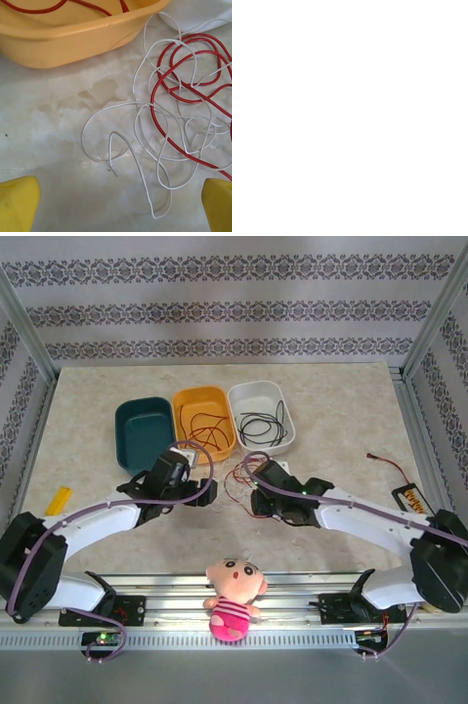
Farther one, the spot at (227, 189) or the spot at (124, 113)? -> spot at (124, 113)
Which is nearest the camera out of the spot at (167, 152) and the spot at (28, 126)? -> spot at (28, 126)
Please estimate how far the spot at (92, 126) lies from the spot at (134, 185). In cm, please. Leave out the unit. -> 6.5
